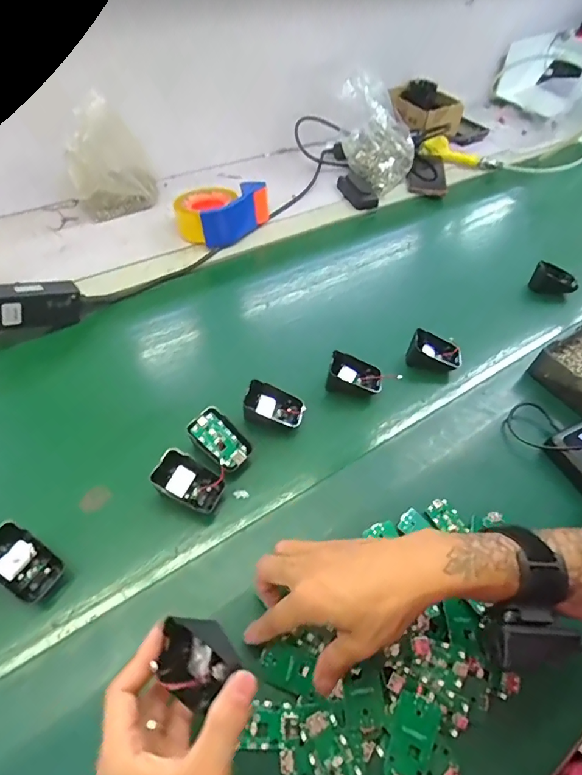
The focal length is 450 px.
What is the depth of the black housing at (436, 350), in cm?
60.3
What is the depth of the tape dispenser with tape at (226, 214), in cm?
75.5
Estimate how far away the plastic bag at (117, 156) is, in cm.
73.6
